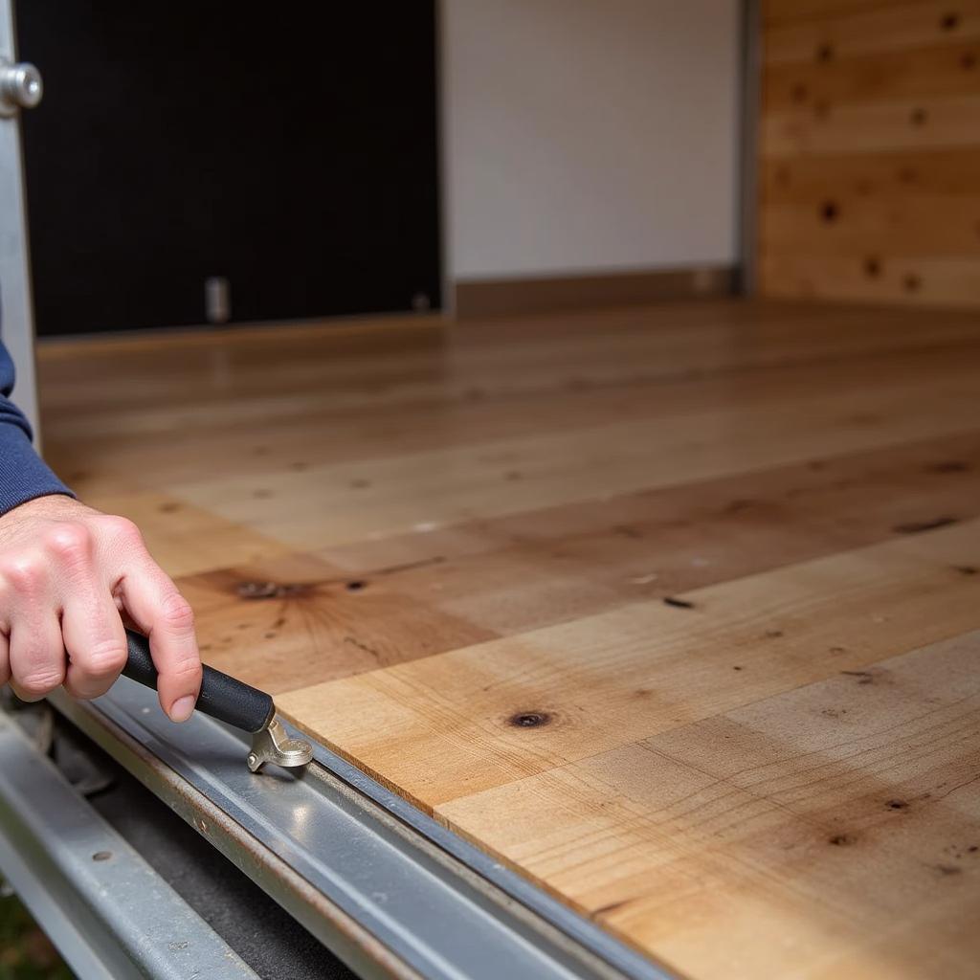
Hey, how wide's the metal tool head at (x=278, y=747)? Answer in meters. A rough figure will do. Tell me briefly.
0.03 metres

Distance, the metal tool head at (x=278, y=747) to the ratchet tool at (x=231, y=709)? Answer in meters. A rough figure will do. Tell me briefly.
Approximately 0.05 metres.

